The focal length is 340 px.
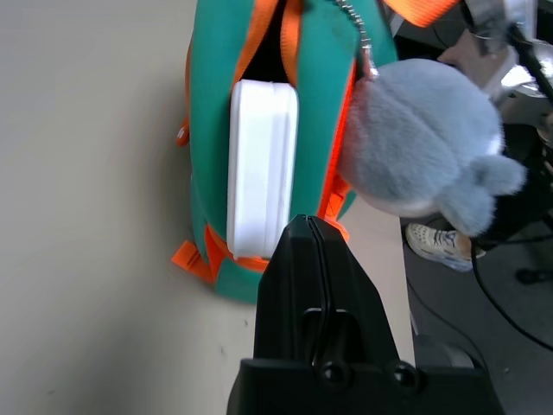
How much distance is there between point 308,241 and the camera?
4.00 inches

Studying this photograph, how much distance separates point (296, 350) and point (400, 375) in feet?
0.068

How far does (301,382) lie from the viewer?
5.9 centimetres

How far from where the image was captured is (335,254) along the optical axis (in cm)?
9.8

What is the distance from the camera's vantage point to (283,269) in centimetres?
9.3

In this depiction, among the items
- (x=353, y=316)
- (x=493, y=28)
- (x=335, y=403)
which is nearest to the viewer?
(x=335, y=403)

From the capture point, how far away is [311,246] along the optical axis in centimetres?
10.0

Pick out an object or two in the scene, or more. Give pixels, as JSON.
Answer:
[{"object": "pencil case", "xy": [262, 169]}]

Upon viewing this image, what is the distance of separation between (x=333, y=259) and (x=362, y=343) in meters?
0.026

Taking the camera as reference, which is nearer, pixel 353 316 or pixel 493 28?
pixel 353 316

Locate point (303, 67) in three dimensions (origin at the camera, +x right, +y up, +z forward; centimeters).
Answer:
(1.3, 6.7, 16.1)

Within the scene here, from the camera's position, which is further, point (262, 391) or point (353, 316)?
point (353, 316)

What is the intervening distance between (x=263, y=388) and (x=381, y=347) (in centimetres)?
3.0

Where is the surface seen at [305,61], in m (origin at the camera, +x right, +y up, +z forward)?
(0.014, 0.070, 0.161)

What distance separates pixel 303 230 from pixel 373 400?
5.8 centimetres

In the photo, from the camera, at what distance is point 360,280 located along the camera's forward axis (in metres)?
0.091

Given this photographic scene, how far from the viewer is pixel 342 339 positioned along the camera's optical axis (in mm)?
81

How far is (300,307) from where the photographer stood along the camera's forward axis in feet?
0.262
